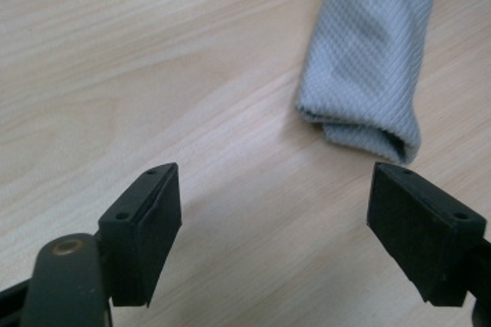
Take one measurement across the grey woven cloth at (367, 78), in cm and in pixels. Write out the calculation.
True span ≈ 5.2 cm
Opposite edges: (303, 73), (415, 82)
Apparent span = sqrt((415 - 303)^2 + (82 - 73)^2) = 112 px
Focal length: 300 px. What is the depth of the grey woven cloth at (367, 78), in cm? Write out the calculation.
Distance = focal length * true span / apparent span = 300 * 5.2 / 112 = 13.9 cm
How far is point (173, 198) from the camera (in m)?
0.092
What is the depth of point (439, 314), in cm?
12.3
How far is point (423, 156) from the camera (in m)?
0.146
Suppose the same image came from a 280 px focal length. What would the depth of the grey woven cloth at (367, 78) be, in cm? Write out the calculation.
Distance = focal length * true span / apparent span = 280 * 5.2 / 112 = 13.0 cm
